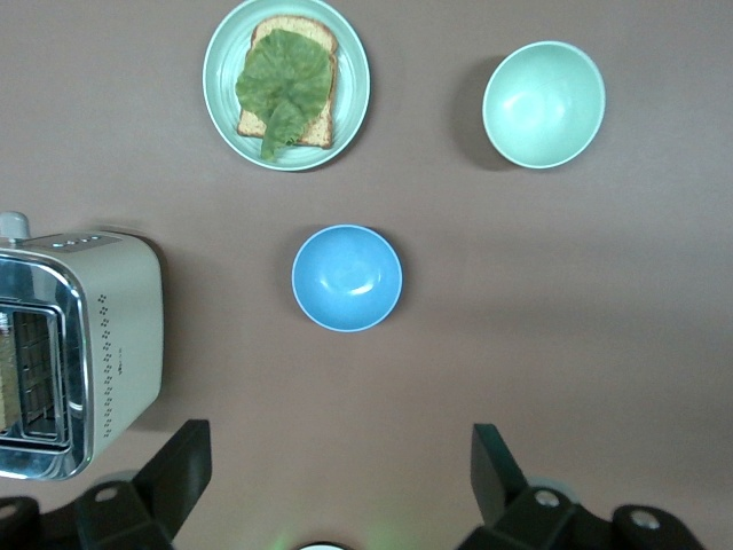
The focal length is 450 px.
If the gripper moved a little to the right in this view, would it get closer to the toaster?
No
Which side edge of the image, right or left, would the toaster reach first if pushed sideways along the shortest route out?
Left
